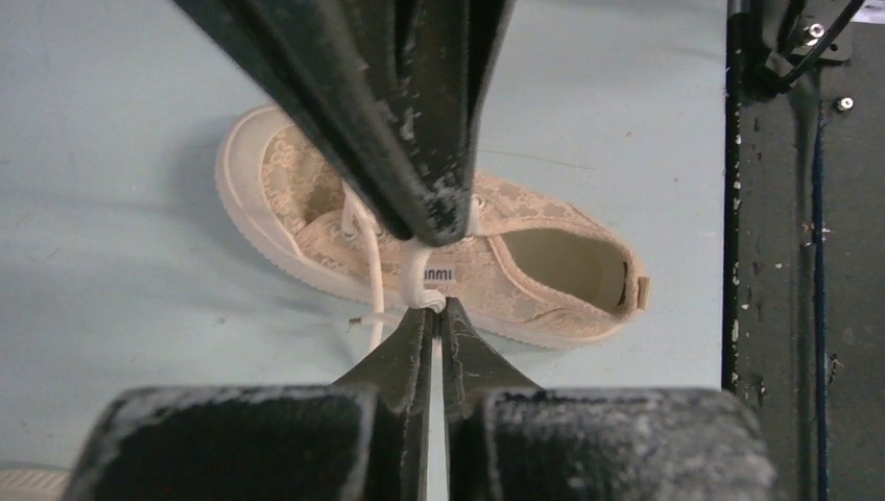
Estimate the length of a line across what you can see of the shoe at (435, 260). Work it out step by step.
Real span: about 21.7 cm
Edge pixels: (218, 190), (624, 322)
Apparent span = sqrt((624 - 218)^2 + (322 - 190)^2) = 427 px
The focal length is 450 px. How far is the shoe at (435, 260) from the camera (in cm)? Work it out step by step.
Depth = focal length * real span / apparent span = 450 * 21.7 / 427 = 22.9 cm
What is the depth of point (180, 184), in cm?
27.9
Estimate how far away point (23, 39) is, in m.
0.283
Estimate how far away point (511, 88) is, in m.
0.307
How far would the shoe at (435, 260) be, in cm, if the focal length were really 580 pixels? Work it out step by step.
Depth = focal length * real span / apparent span = 580 * 21.7 / 427 = 29.5 cm
